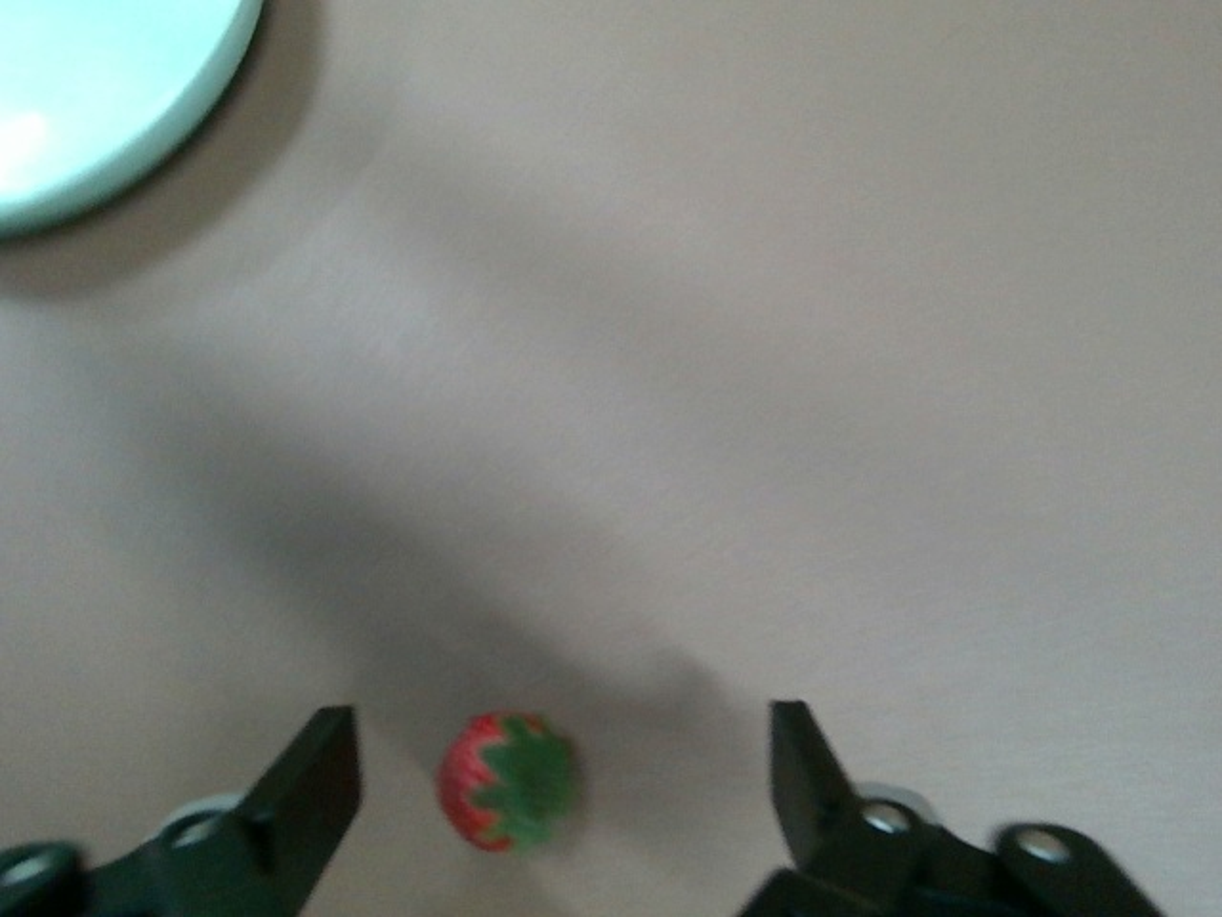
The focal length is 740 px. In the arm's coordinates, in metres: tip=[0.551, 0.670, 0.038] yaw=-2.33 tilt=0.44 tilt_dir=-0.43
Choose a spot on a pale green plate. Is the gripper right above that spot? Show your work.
Pale green plate: at (107, 81)
Spot straight below the gripper: (590, 723)
Error right in the picture ≈ -0.169 m
Error up in the picture ≈ 0.216 m
Picture right, in the arm's axes = (cos(yaw), sin(yaw)) = (cos(-2.33), sin(-2.33)) = (-0.688, -0.725)
Picture up, in the arm's axes = (-sin(yaw), cos(yaw)) = (0.725, -0.688)
Move = error right × picture right + error up × picture up = -0.169 × (-0.688, -0.725) + 0.216 × (0.725, -0.688) = (0.273, -0.026) m
Goal = tip + move = (0.551, 0.670) + (0.273, -0.026) = (0.824, 0.644) m
Distance to move = √(0.273² + (-0.026)²) = 0.274 m
Lined up (within 0.02 m)? 0.274 ≥ 0.02, so no
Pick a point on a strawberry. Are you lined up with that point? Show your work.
Strawberry: at (506, 778)
Spot straight below the gripper: (590, 723)
Error right in the picture ≈ -0.017 m
Error up in the picture ≈ -0.012 m
Picture right, in the arm's axes = (cos(yaw), sin(yaw)) = (cos(-2.33), sin(-2.33)) = (-0.688, -0.725)
Picture up, in the arm's axes = (-sin(yaw), cos(yaw)) = (0.725, -0.688)
Move = error right × picture right + error up × picture up = -0.017 × (-0.688, -0.725) + (-0.012) × (0.725, -0.688) = (0.003, 0.021) m
Goal = tip + move = (0.551, 0.670) + (0.003, 0.021) = (0.554, 0.691) m
Distance to move = √(0.003² + 0.021²) = 0.021 m
Lined up (within 0.02 m)? 0.021 ≥ 0.02, so no
